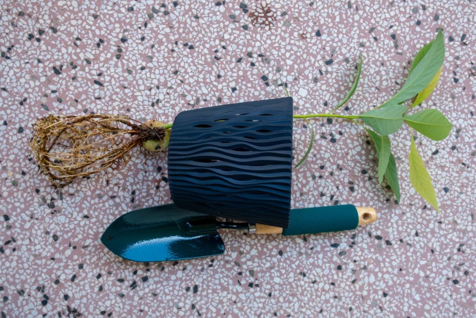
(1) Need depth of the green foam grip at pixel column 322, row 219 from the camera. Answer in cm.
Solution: ~61.0 cm.
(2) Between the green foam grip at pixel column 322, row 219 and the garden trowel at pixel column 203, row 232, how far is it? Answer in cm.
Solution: ~13.8 cm.
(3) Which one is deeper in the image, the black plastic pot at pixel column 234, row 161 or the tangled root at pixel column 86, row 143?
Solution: The tangled root.
